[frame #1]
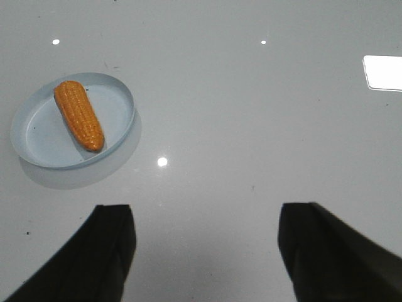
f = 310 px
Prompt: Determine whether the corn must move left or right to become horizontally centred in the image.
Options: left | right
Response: right

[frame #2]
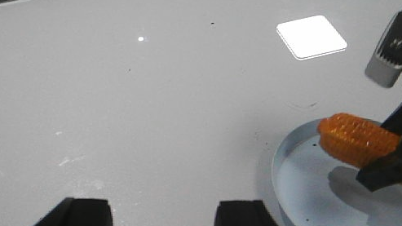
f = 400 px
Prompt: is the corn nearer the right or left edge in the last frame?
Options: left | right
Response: right

